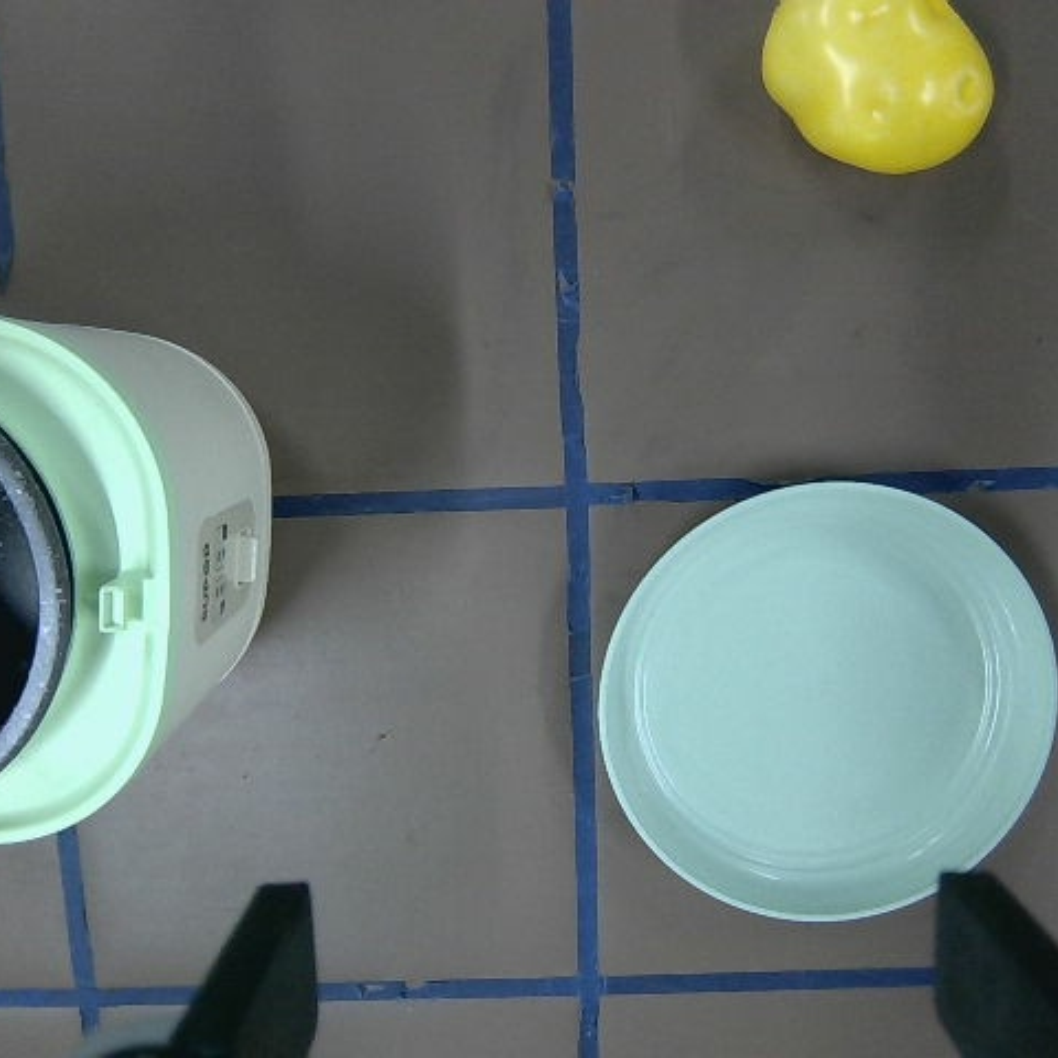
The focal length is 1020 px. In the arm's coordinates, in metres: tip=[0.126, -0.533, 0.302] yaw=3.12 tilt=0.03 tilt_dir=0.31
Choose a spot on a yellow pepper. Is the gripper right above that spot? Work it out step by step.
Yellow pepper: pixel (882, 82)
Spot straight below the gripper: (587, 589)
Error right in the picture ≈ 0.112 m
Error up in the picture ≈ 0.201 m
Picture right, in the arm's axes = (cos(yaw), sin(yaw)) = (cos(3.12), sin(3.12)) = (-1.000, 0.022)
Picture up, in the arm's axes = (-sin(yaw), cos(yaw)) = (-0.022, -1.000)
Move = error right * picture right + error up * picture up = 0.112 * (-1.000, 0.022) + 0.201 * (-0.022, -1.000) = (-0.116, -0.199) m
Target = tip + move = (0.126, -0.533) + (-0.116, -0.199) = (0.010, -0.732) m
Length of the move = sqrt((-0.116)^2 + (-0.199)^2) = 0.230 m
Lined up (within 0.02 m)? 0.230 >= 0.02, so no
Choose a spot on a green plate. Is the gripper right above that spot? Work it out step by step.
Green plate: pixel (829, 710)
Spot straight below the gripper: (587, 589)
Error right in the picture ≈ 0.110 m
Error up in the picture ≈ -0.057 m
Picture right, in the arm's axes = (cos(yaw), sin(yaw)) = (cos(3.12), sin(3.12)) = (-1.000, 0.022)
Picture up, in the arm's axes = (-sin(yaw), cos(yaw)) = (-0.022, -1.000)
Move = error right * picture right + error up * picture up = 0.110 * (-1.000, 0.022) + (-0.057) * (-0.022, -1.000) = (-0.109, 0.059) m
Target = tip + move = (0.126, -0.533) + (-0.109, 0.059) = (0.017, -0.474) m
Length of the move = sqrt((-0.109)^2 + 0.059^2) = 0.124 m
Lined up (within 0.02 m)? 0.124 >= 0.02, so no
